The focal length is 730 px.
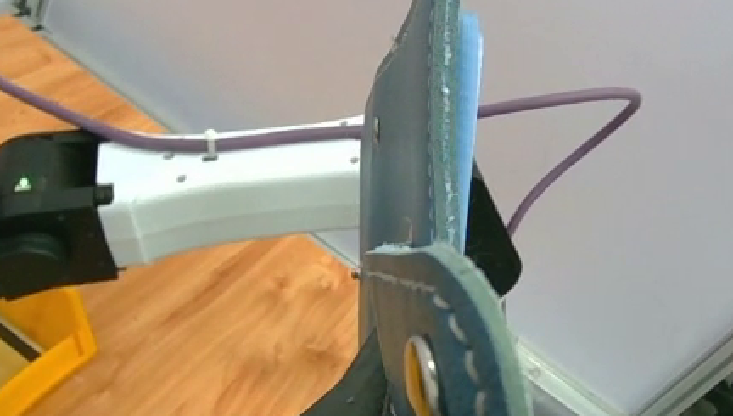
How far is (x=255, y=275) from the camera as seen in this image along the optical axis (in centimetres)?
85.6

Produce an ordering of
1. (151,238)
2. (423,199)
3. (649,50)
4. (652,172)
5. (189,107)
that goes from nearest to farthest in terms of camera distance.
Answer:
(423,199)
(151,238)
(649,50)
(652,172)
(189,107)

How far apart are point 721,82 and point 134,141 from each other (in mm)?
629

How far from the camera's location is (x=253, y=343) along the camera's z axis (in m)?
0.783

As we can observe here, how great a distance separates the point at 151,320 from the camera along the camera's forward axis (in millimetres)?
741

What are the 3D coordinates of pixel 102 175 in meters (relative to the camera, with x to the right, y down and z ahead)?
(-0.137, -0.016, 0.398)

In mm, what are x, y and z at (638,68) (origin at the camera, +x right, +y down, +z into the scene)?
(302, -154, 796)

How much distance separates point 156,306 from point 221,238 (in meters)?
0.375

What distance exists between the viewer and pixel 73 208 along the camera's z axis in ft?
1.248

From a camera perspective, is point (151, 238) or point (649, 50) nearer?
point (151, 238)

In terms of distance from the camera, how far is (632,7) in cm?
77.5

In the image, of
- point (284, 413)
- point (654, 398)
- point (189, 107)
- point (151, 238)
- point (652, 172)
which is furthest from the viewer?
point (189, 107)

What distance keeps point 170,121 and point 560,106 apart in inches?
21.45

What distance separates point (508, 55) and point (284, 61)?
292 mm

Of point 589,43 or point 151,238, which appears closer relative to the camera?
point 151,238

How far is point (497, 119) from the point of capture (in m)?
0.885

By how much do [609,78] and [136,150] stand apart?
0.574 metres

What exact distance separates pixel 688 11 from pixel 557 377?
0.506 m

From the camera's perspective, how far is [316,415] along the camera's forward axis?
0.095m

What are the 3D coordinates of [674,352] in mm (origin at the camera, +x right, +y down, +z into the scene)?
(403, 189, 917)

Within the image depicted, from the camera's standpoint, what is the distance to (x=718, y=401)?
2464 millimetres

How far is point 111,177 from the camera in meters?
0.398

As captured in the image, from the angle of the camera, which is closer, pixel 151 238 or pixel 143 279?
pixel 151 238
